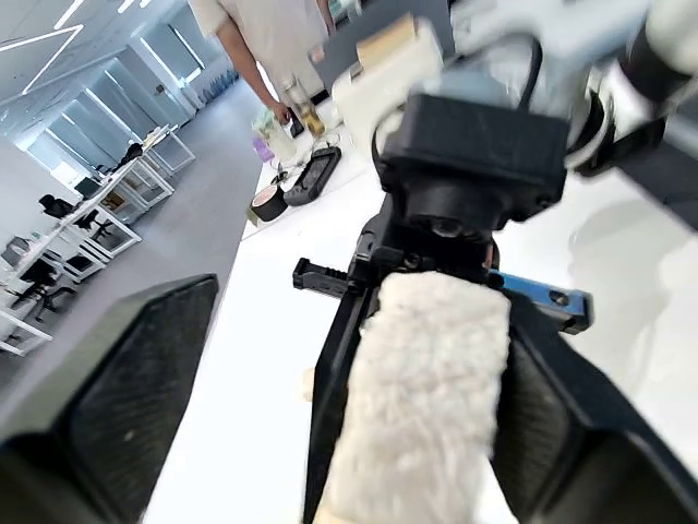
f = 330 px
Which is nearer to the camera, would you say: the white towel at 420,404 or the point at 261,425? The white towel at 420,404
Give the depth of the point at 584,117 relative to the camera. 10.8 inches
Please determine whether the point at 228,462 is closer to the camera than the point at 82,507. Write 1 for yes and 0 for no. 0
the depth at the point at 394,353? 2.7 inches
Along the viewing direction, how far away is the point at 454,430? 2.5 inches
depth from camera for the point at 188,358 3.1 inches
